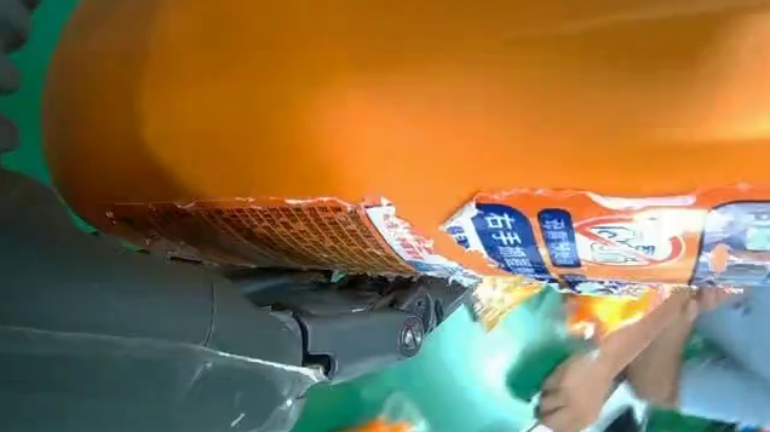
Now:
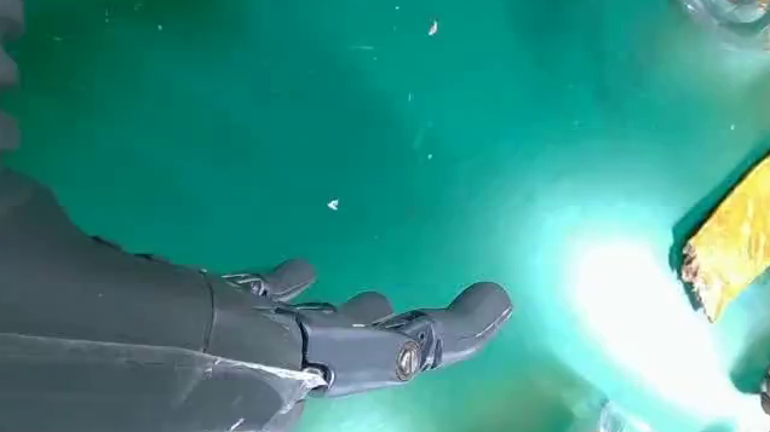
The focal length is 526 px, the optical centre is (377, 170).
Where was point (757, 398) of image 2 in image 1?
[532, 407]
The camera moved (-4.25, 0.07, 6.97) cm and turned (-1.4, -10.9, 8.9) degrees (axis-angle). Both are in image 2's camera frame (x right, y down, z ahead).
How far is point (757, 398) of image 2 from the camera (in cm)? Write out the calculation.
In image 1: (532, 407)
Lens distortion: small
Corrected for the turn = (532, 407) rotated by (1.4, 10.9, -8.9) degrees = (684, 374)
Shift in x = 684 - 757 = -73 px
Pixels from centre = 684 - 377 = 307 px
Depth = (focal length · move right - pixels from centre · move ahead) / shift = (526 · (-4.25) - 307 · 6.97) / (-73) = (-2235.5 - 2139.79) / (-73) = -4375.29 / (-73) = 59.9 cm
